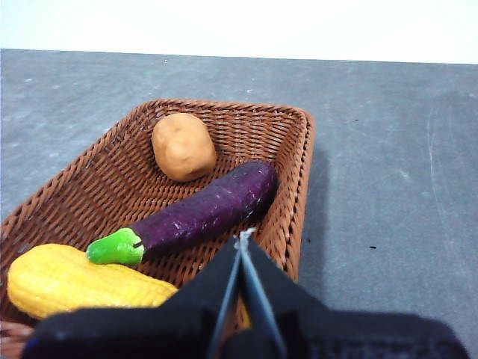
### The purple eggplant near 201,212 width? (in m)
0.033 m

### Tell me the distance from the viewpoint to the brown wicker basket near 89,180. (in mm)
282 mm

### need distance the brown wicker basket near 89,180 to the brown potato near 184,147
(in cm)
8.3 cm

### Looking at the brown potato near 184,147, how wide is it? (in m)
0.055 m

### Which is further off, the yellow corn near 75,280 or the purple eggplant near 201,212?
The purple eggplant

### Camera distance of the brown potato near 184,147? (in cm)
29.9 cm

